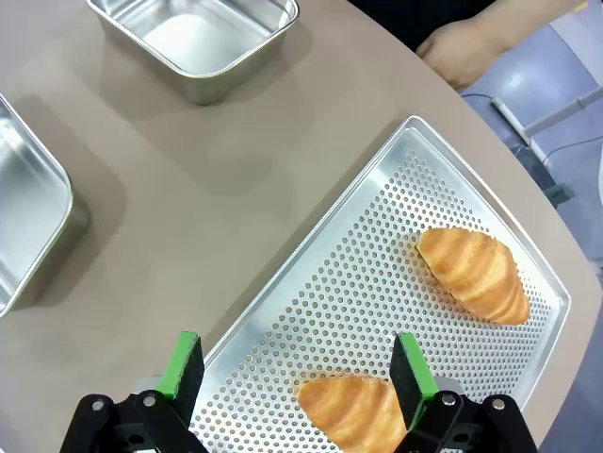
The distance between the camera and pixel <110, 245> comes out to ten inches.
The image puts pixel <264, 413> at a depth of ten inches.
Along the camera's viewing axis, pixel <271, 117> is eleven inches out.
